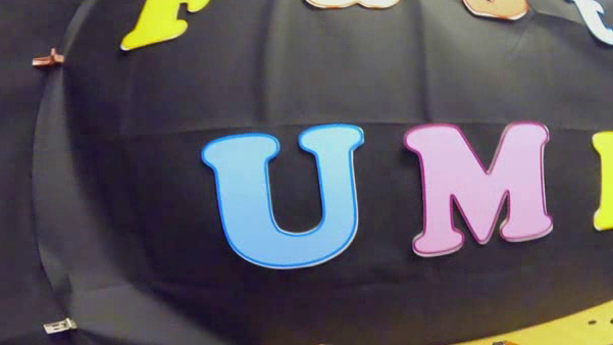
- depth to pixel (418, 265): 70.1 centimetres.
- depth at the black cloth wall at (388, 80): 73.2 centimetres.
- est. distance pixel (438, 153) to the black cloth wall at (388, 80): 23.3 centimetres.
